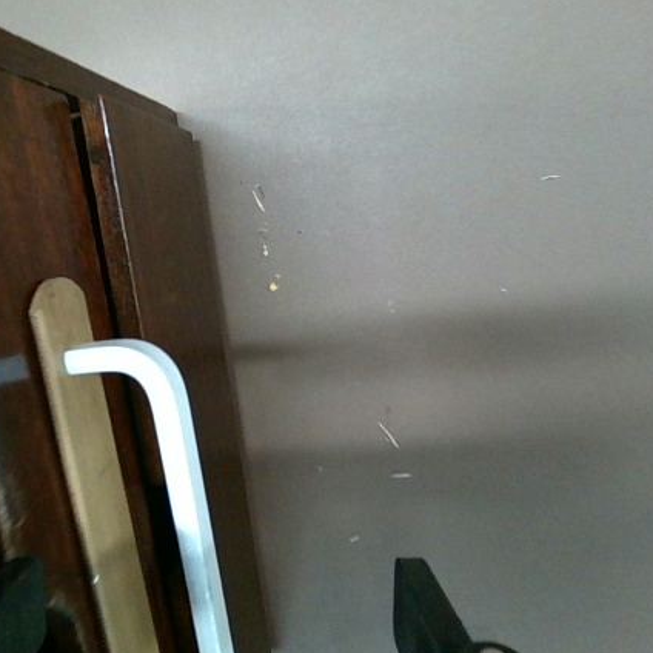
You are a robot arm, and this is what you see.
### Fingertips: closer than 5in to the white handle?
yep

